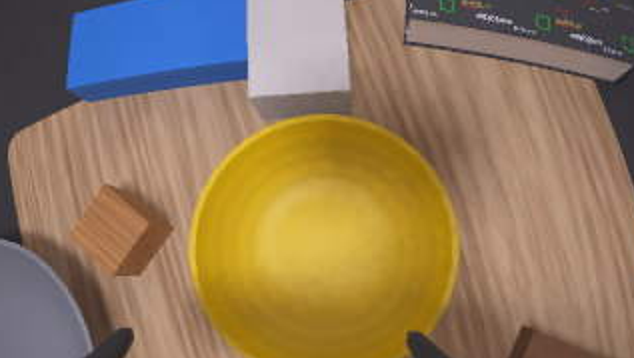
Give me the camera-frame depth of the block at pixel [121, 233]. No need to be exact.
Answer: 23 cm
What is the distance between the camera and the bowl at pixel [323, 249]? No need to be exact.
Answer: 25 cm
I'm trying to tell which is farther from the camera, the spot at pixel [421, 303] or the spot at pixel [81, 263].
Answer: the spot at pixel [81, 263]
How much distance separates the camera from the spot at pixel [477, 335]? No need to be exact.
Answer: 24 cm
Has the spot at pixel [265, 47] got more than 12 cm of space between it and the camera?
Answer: yes
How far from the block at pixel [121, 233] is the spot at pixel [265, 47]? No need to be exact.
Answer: 11 cm
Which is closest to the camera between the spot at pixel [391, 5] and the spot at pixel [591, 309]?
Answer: the spot at pixel [591, 309]
